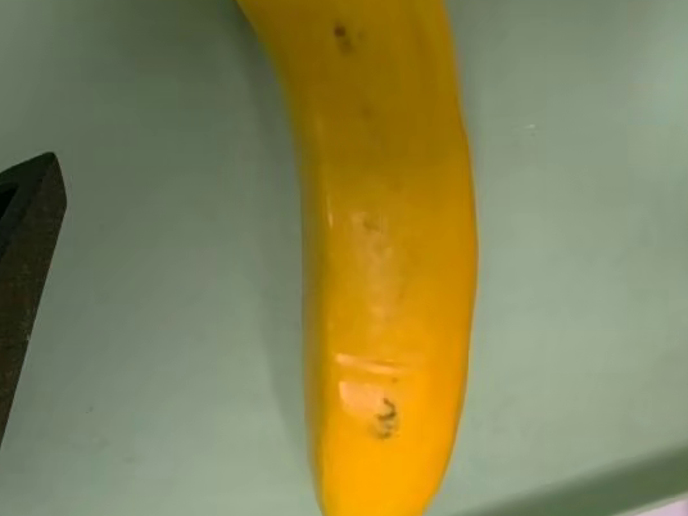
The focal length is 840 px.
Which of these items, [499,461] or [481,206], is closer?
[481,206]

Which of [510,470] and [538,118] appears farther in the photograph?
[510,470]

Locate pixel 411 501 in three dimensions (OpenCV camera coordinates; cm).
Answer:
(1.4, 5.2, 18.1)

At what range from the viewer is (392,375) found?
0.159m

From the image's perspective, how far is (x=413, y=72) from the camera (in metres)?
0.131

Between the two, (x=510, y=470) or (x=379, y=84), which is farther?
(x=510, y=470)

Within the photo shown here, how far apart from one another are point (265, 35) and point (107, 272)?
2.73 inches

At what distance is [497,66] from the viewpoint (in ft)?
0.573

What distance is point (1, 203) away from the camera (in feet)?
0.346

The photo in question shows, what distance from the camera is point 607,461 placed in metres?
0.236

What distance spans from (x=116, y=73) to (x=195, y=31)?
1.7cm

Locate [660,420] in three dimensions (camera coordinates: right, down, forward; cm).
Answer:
(8.6, 4.4, 23.4)

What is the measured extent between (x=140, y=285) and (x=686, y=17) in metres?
0.131

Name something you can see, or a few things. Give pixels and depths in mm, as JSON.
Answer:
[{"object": "yellow banana", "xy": [363, 141], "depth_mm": 135}]

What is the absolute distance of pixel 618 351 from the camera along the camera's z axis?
0.716ft

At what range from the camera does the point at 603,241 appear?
20.2cm

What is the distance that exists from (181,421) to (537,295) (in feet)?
0.295

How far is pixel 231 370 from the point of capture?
19.3cm
